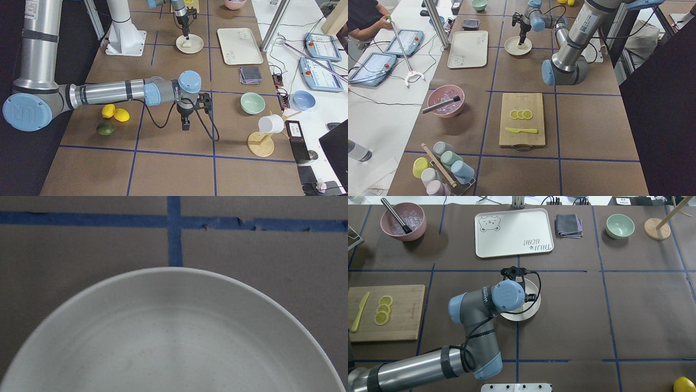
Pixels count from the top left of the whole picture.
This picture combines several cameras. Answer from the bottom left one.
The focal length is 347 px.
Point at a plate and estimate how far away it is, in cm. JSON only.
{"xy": [111, 368], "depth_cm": 21.6}
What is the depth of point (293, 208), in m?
0.264
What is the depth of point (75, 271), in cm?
23.7
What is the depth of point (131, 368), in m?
0.217
